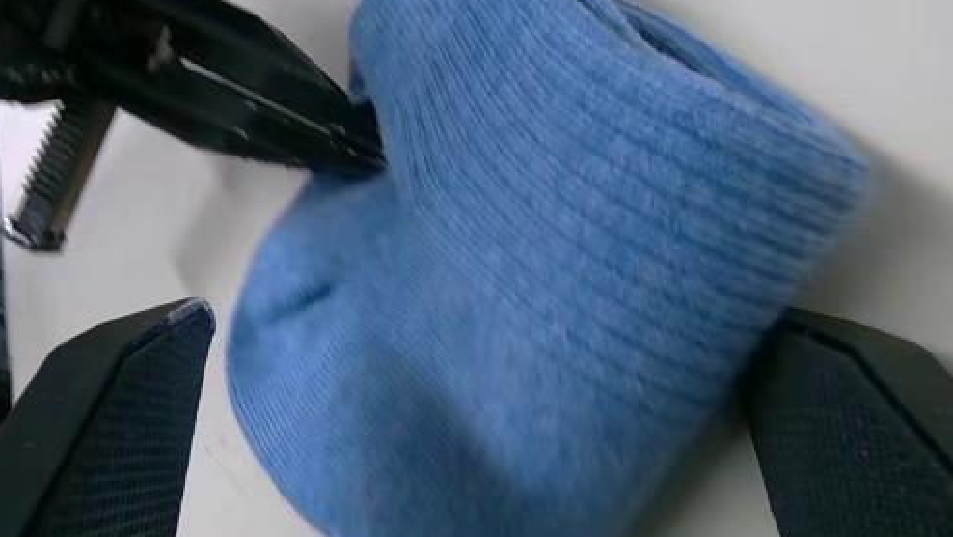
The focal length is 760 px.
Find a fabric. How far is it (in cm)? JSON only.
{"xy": [487, 335], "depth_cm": 9.8}
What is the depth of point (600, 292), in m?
0.085
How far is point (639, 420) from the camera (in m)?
0.084
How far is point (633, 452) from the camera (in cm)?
8.5
